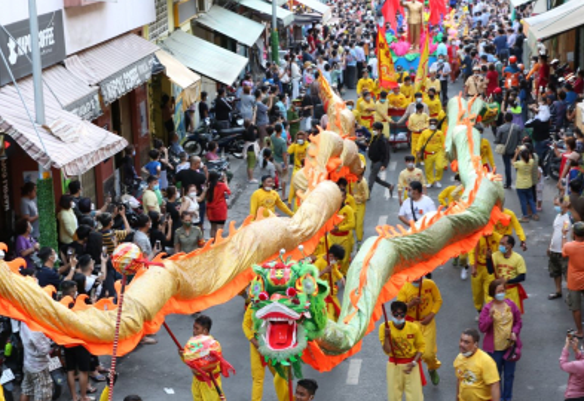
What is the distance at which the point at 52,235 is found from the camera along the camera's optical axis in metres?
14.0

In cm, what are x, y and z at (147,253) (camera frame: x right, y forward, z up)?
(-193, 1433, -71)

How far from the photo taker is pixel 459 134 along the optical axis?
16.3 m

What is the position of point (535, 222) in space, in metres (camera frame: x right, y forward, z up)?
(4.33, 19.21, -0.38)

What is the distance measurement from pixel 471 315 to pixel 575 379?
4689 mm

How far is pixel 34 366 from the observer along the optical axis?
35.6 feet

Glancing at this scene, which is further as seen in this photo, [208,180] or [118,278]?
[208,180]

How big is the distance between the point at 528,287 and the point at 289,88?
18.0m

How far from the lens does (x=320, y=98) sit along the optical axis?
2885 cm

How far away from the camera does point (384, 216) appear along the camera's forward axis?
19.8m

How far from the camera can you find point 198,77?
23789mm

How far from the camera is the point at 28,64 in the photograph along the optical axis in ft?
51.0

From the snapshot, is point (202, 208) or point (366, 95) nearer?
point (202, 208)

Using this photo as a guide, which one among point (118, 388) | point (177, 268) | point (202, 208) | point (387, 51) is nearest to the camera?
point (177, 268)

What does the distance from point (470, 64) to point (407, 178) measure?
18351 millimetres

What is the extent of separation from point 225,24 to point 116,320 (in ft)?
78.7

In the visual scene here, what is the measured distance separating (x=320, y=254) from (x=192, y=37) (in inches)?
580

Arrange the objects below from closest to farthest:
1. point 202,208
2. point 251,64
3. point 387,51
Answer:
point 202,208 → point 387,51 → point 251,64

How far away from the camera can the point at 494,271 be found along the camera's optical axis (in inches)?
513

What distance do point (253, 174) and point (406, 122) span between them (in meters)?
3.62

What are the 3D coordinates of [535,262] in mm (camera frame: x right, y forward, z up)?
(3815, 16936, -967)

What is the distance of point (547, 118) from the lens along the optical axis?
2266 cm

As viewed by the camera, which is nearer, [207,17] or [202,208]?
[202,208]
